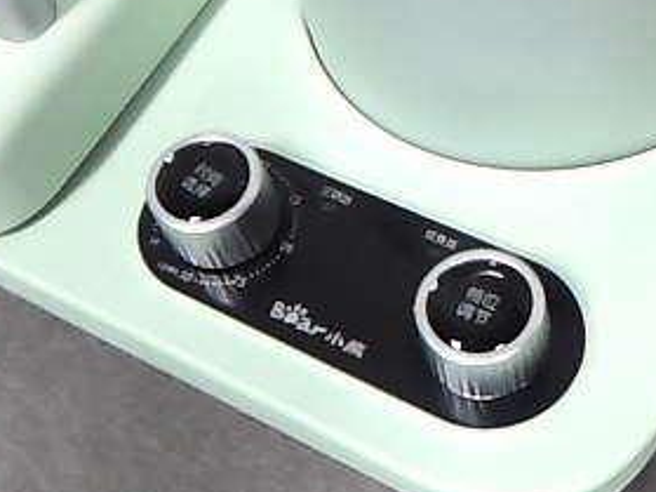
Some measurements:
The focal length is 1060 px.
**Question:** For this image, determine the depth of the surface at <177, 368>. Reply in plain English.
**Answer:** Looks like 0.297 m.

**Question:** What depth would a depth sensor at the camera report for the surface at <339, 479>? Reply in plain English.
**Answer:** It's 0.322 m away.

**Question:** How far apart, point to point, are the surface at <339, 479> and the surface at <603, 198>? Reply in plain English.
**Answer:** Somewhere around 0.116 m.

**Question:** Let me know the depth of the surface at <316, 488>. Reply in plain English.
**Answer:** 0.322 m, roughly.

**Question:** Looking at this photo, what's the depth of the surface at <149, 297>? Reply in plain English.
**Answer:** The depth is 0.302 m.

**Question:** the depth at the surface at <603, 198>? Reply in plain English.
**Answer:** Its depth is about 0.288 m.

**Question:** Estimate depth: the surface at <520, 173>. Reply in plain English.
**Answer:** Around 0.298 m.

